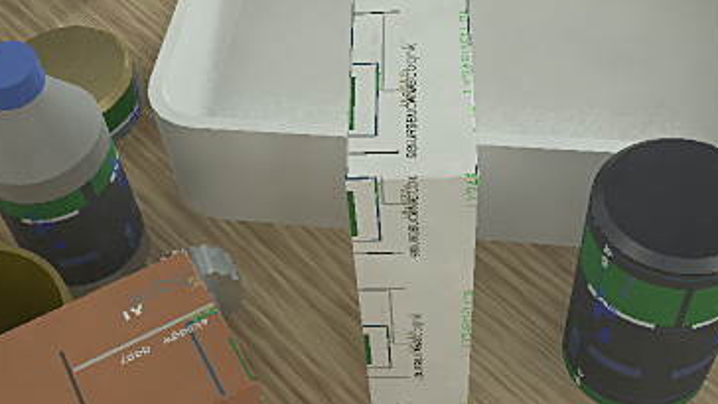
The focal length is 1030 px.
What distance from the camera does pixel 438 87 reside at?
353 millimetres

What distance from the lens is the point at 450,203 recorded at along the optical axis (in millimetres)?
340

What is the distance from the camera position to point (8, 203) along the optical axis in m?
0.47

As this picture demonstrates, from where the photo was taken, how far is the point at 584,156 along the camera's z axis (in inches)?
18.89
